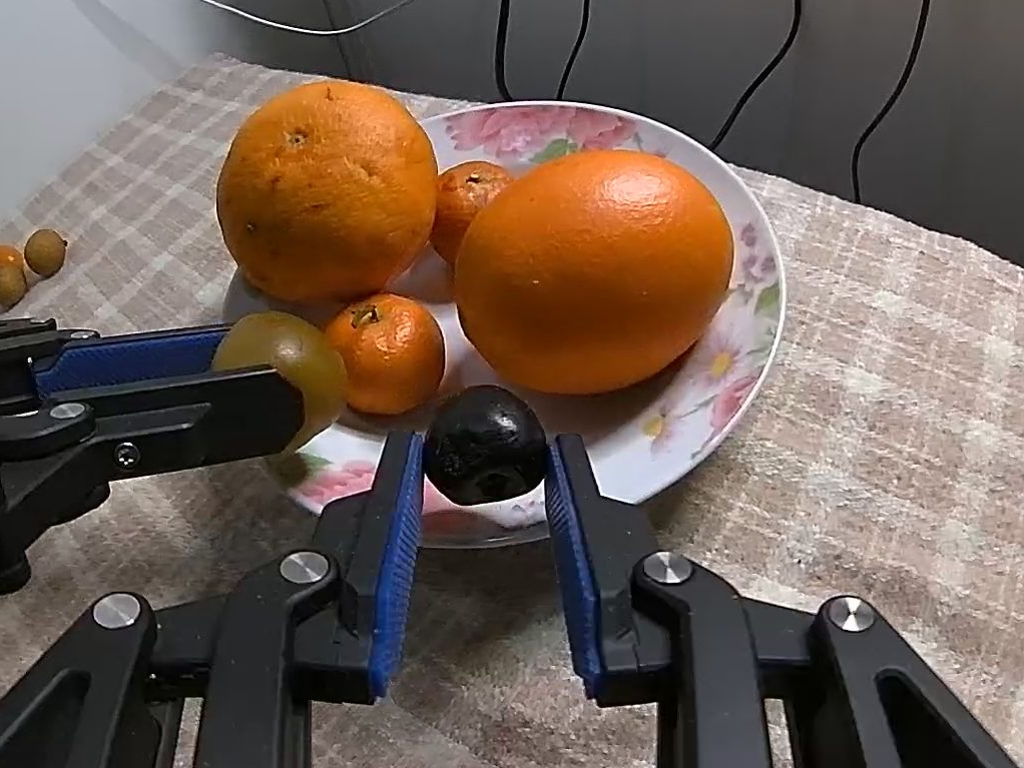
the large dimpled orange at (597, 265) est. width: 72 mm
